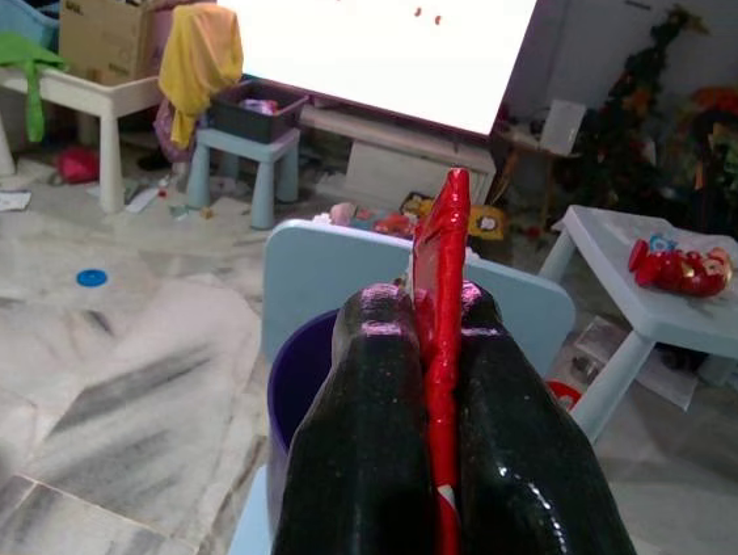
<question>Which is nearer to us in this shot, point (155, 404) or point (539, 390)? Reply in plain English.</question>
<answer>Looks like point (539, 390).</answer>
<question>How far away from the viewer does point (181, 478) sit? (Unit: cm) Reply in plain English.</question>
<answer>101.7 centimeters, roughly.</answer>
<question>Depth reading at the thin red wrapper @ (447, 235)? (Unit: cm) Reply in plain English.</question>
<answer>The thin red wrapper @ (447, 235) sits about 7.4 centimeters away.</answer>
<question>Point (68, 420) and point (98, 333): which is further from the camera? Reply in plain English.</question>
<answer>Point (98, 333) is more distant.</answer>
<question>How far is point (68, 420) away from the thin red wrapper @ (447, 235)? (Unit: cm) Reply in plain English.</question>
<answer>Roughly 119.8 centimeters in a straight line.</answer>
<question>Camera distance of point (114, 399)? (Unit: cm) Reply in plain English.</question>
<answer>That's 113.1 centimeters.</answer>
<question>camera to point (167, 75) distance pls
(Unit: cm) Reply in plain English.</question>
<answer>Roughly 158.7 centimeters.</answer>
